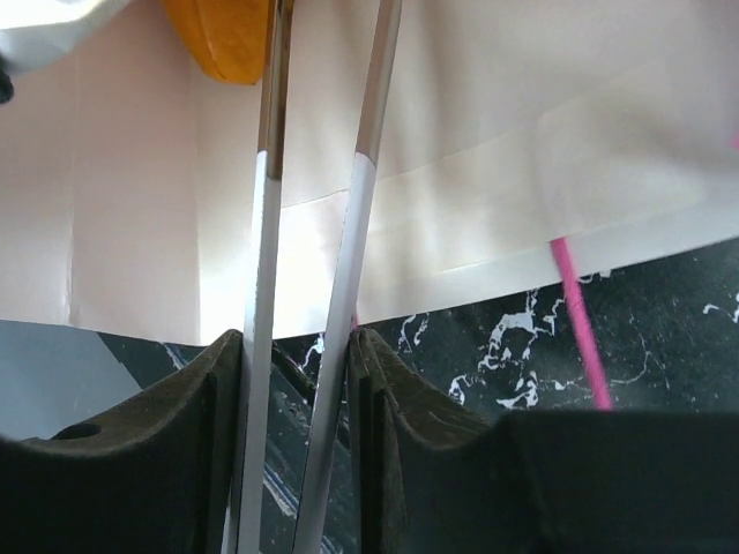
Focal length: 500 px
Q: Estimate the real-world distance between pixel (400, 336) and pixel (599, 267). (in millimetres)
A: approx. 94 millimetres
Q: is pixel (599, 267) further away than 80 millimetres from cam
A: yep
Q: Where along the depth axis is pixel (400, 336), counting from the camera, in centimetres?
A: approx. 25.0 centimetres
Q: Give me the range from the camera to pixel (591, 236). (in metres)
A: approx. 0.204 metres
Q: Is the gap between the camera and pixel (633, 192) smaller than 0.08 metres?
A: nope
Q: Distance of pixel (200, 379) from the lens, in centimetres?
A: approx. 9.7 centimetres
